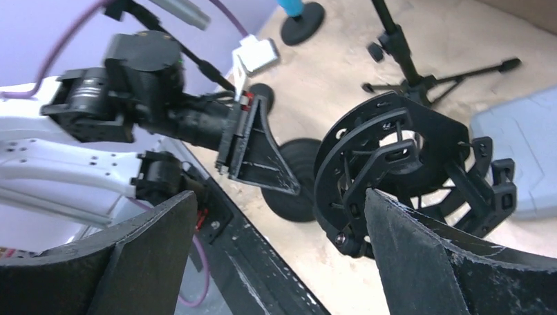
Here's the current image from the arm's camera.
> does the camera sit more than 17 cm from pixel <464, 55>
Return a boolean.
true
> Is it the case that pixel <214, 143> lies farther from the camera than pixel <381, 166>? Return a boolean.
true
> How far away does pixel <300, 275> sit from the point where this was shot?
41.6 cm
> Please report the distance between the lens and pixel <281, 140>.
54.8 cm
